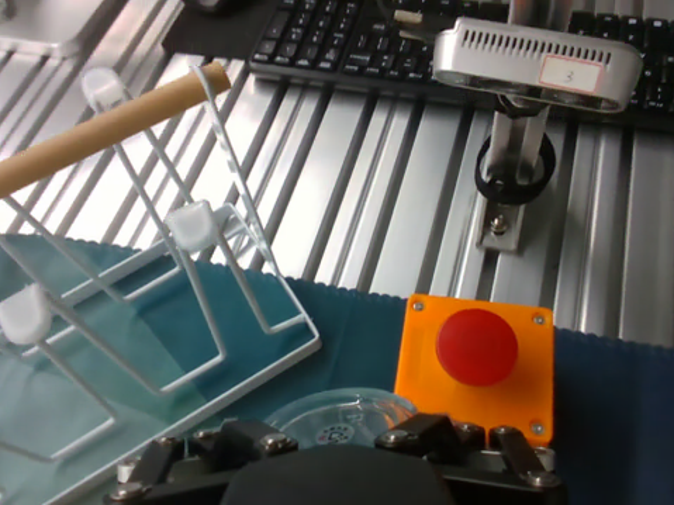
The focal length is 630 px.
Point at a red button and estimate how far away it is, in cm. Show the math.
Position in the image: (476, 336)
Edges: (436, 348), (517, 348)
Apparent span = 517 - 436 = 81 px
True span: about 3.9 cm
Depth = focal length * true span / apparent span = 630 * 3.9 / 81 = 30.3 cm
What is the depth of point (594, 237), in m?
0.44
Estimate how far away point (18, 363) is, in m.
0.43
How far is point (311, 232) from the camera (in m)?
0.46
